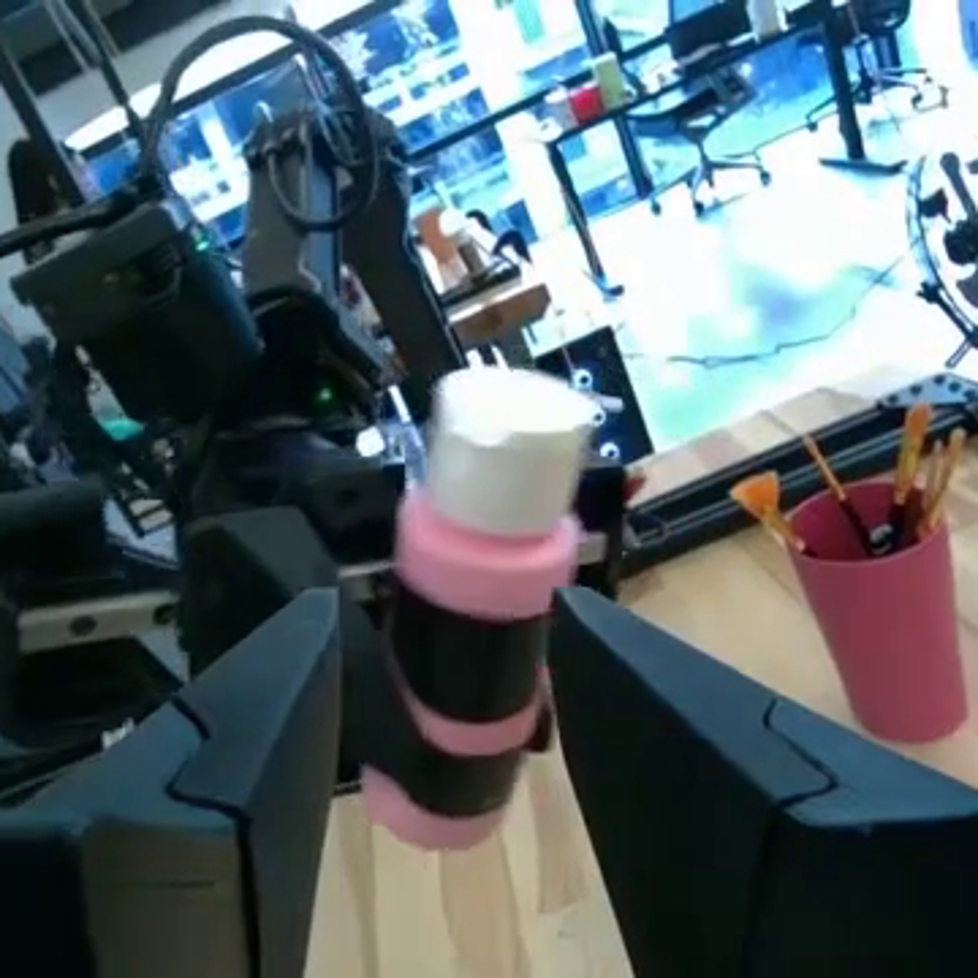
Measured from the fingertips, the white cap is 2.0 inches away.
